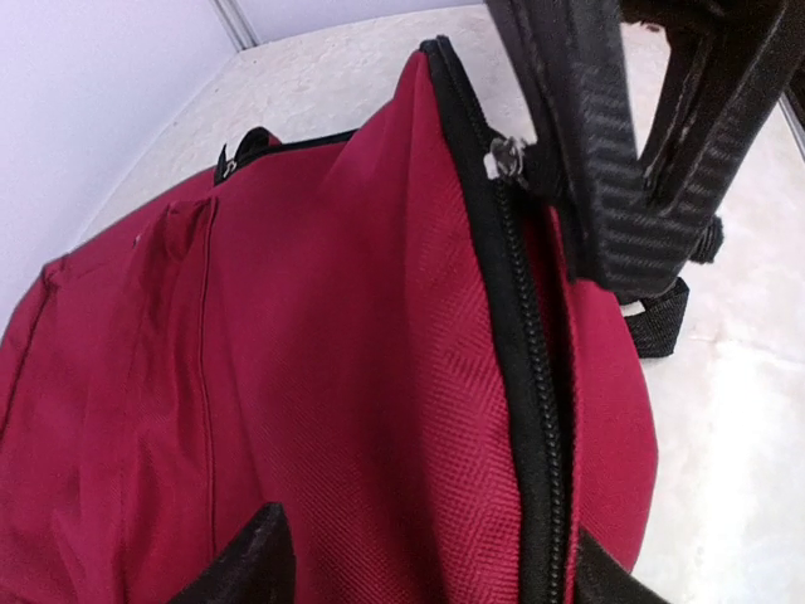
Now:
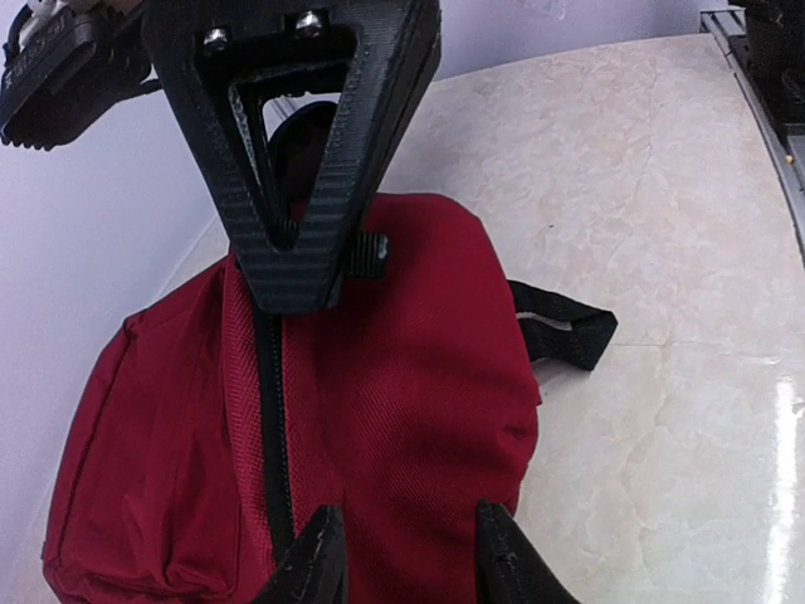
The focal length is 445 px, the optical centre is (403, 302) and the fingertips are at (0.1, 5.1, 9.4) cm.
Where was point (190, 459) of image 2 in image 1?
[138, 479]
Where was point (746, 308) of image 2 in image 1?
[790, 310]
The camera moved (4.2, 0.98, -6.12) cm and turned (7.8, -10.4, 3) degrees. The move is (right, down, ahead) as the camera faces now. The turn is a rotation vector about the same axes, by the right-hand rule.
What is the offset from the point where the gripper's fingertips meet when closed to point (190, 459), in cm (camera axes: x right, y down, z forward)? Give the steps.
Match in image 1: (138, 479)
Lens distortion: significant, but it mostly cancels in the depth
Without the rotation = (138, 479) rotated by (-7.8, 10.4, -3) degrees = (235, 546)
Parallax in y = 546 − 459 = 87 px
Pixels from centre = 546 − 302 = 244 px
Depth = (focal length × move down − pixels from centre × move ahead) ÷ parallax = (445 × 0.98 − 244 × (-6.12)) ÷ 87 = (436.1 − (-1493.28)) ÷ 87 = 1929.38 ÷ 87 = 22.2 cm
Right of the camera ≈ -12.1 cm
Down from the camera ≈ 8.9 cm
Offset = (right, down, depth) − fingertips = (-12.1, 8.9, 22.2) − (0.1, 5.1, 9.4) = (-12.2, 3.8, 12.8) cm
Between the fingers? no
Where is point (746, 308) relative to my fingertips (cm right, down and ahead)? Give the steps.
Match in image 1: (790, 310)
Lens distortion: too large to triangulate
Estimated depth ≈ 18.9 cm
Right of the camera ≈ 18.4 cm
Down from the camera ≈ 0.3 cm
Offset = (right, down, depth) − fingertips = (18.4, 0.3, 18.9) − (0.1, 5.1, 9.4) = (18.3, -4.8, 9.5) cm
Between the fingers? no
